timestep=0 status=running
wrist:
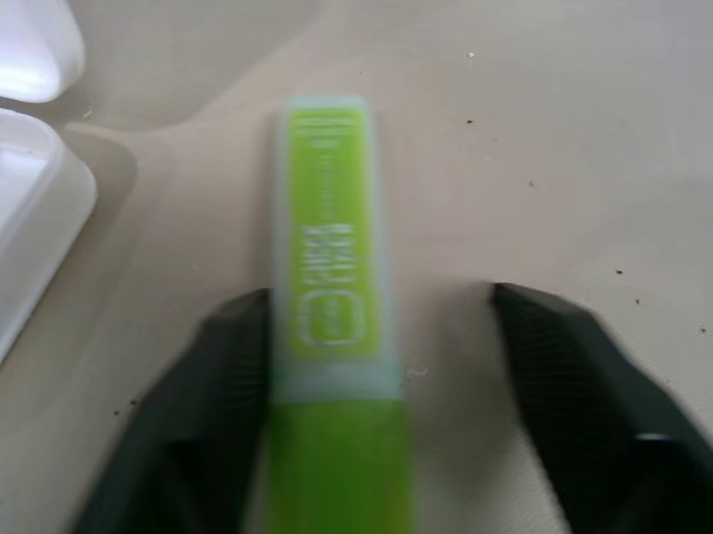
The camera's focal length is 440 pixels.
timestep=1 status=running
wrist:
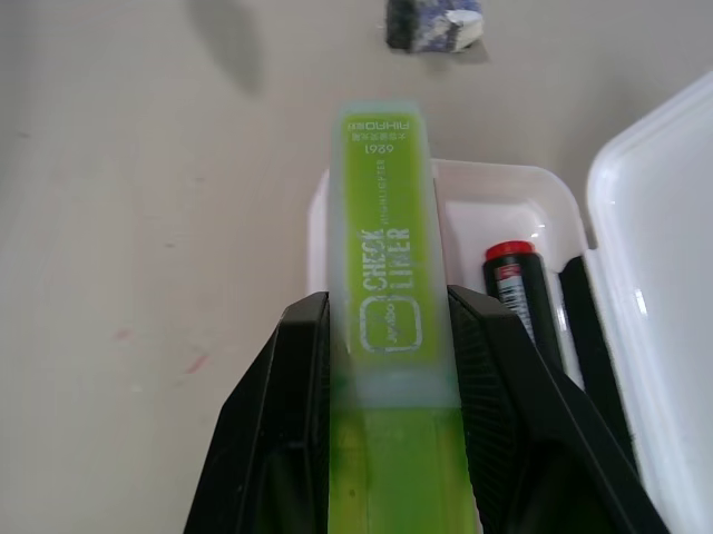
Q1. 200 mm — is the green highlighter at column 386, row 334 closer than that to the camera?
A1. yes

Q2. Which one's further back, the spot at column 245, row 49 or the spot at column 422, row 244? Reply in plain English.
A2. Between the spot at column 245, row 49 and the spot at column 422, row 244, the greater distance from the camera belongs to the spot at column 245, row 49.

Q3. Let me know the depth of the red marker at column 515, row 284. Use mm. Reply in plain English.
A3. The z-distance from the camera to the red marker at column 515, row 284 is 135 mm.

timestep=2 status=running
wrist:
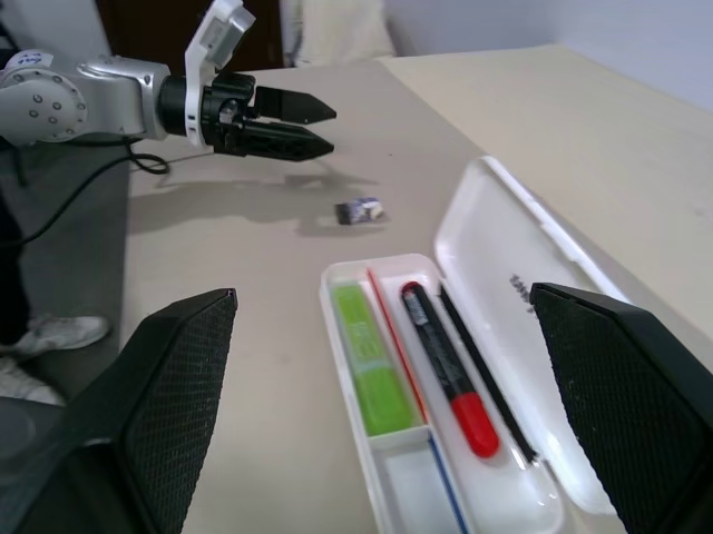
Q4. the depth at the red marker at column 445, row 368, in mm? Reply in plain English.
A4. The scene depth at the red marker at column 445, row 368 is 260 mm.

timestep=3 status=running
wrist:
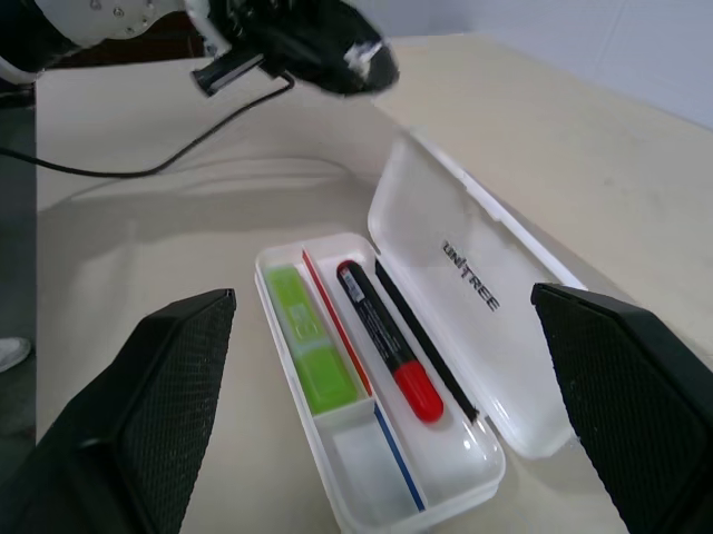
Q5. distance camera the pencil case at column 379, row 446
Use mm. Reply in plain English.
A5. From the lens, the pencil case at column 379, row 446 is about 225 mm away.

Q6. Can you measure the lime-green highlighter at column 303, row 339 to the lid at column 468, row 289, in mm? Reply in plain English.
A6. The distance of the lime-green highlighter at column 303, row 339 from the lid at column 468, row 289 is about 101 mm.

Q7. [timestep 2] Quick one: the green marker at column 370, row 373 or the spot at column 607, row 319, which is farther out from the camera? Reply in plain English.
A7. Seen from the camera, of the spot at column 607, row 319 and the green marker at column 370, row 373 the further one is the green marker at column 370, row 373.

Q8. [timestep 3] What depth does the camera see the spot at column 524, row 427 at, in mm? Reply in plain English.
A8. Seen from the camera, the spot at column 524, row 427 lies at a depth of 220 mm.

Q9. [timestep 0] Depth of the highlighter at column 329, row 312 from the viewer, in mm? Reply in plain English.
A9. The highlighter at column 329, row 312 appears at a camera distance of 86 mm.

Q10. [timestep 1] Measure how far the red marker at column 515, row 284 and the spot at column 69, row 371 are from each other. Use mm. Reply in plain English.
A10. The direct distance between the red marker at column 515, row 284 and the spot at column 69, row 371 works out to 133 mm.

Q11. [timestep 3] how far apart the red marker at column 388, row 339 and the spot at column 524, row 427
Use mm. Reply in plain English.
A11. The spot at column 524, row 427 lies at a distance from the red marker at column 388, row 339 of about 86 mm.

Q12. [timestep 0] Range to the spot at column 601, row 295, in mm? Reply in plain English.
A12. The camera sees the spot at column 601, row 295 at a depth of 101 mm.

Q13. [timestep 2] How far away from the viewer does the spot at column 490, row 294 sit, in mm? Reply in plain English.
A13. The depth of the spot at column 490, row 294 is 281 mm.

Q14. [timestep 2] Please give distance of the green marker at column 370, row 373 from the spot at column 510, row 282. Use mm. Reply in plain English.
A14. The green marker at column 370, row 373 and the spot at column 510, row 282 are 100 mm apart.

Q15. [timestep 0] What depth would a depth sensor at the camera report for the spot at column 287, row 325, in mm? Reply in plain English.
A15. The picture puts the spot at column 287, row 325 at a depth of 84 mm.

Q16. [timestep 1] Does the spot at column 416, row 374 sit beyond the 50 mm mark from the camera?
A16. yes

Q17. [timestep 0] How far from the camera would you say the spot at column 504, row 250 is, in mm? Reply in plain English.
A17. The spot at column 504, row 250 has a depth from the camera of 106 mm.

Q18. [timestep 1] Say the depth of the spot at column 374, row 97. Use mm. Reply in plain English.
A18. The estimated depth of the spot at column 374, row 97 from the camera is 178 mm.

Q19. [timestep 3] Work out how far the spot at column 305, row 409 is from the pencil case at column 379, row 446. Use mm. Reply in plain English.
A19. The Euclidean distance from the spot at column 305, row 409 to the pencil case at column 379, row 446 measures 42 mm.

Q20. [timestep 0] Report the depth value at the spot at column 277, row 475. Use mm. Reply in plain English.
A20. Measured from the camera, the spot at column 277, row 475 is 76 mm away.

